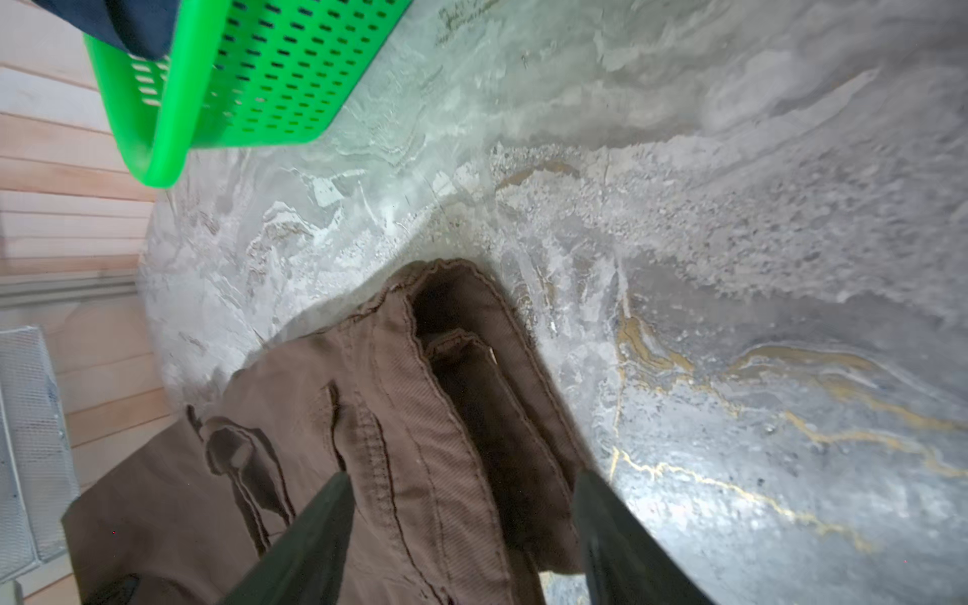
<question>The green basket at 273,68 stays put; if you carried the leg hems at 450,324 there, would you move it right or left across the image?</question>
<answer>left</answer>
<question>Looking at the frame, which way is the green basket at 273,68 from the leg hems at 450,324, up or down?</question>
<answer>up</answer>
